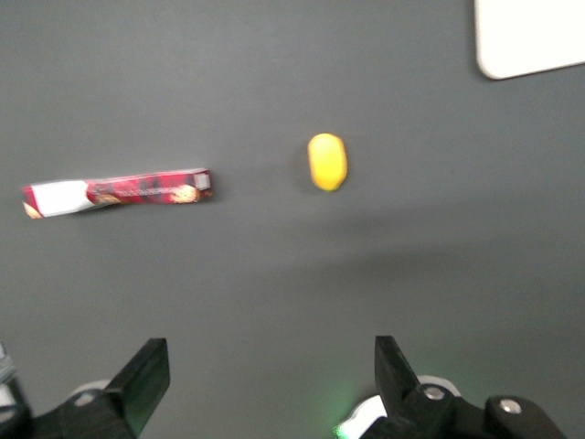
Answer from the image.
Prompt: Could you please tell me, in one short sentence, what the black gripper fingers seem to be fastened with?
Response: They seem to be fastened with metal screws.

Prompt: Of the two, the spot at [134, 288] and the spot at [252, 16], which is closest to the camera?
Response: the spot at [252, 16]

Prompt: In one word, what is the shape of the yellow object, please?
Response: Oval

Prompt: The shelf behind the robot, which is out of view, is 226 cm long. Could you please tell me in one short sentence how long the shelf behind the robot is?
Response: The shelf behind the robot is 226 cm long.

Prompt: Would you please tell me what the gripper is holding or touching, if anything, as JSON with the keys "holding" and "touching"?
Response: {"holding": null, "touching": null}

